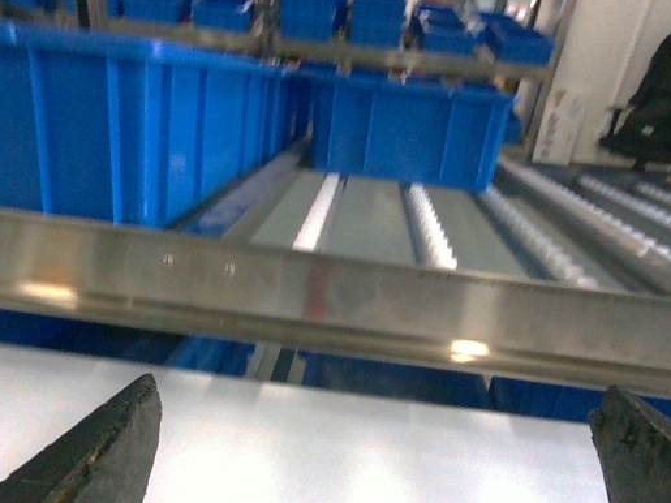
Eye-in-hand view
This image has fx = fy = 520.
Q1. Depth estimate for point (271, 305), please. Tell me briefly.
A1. The range from the camera to point (271, 305) is 18.7 in.

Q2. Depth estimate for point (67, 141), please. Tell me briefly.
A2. The range from the camera to point (67, 141) is 17.3 in.

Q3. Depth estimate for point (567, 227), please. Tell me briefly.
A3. The range from the camera to point (567, 227) is 31.5 in.

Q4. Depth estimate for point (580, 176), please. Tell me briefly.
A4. The range from the camera to point (580, 176) is 50.2 in.

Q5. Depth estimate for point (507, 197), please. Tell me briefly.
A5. The range from the camera to point (507, 197) is 37.2 in.

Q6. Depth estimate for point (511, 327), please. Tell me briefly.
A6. The range from the camera to point (511, 327) is 18.5 in.

